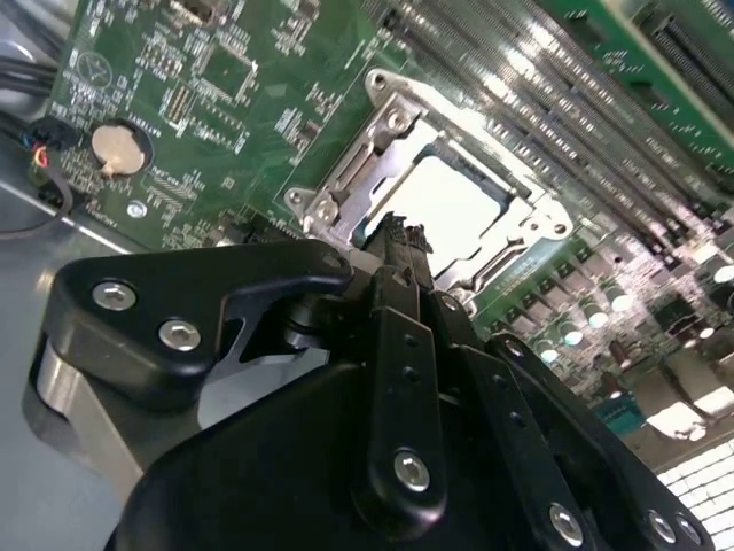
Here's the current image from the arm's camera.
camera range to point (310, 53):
156 millimeters
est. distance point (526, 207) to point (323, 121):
84 millimeters
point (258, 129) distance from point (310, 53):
34 millimeters
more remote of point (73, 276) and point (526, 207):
point (526, 207)
